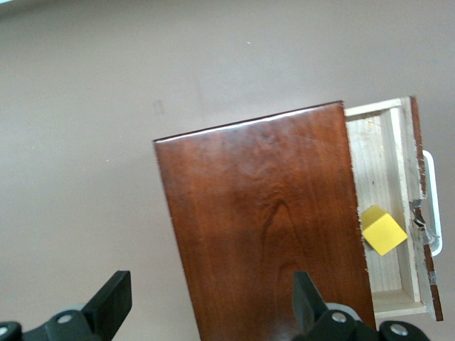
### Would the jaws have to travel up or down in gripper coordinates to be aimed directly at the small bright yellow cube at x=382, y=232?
Move down.

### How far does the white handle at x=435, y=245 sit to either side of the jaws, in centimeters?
32.8 centimeters to the right, roughly.

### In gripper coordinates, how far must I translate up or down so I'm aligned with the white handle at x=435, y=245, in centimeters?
It's 7.1 centimeters down.

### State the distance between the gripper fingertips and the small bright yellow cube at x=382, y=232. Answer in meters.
About 0.332 meters.

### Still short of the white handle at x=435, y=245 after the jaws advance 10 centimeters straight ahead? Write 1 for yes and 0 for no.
1

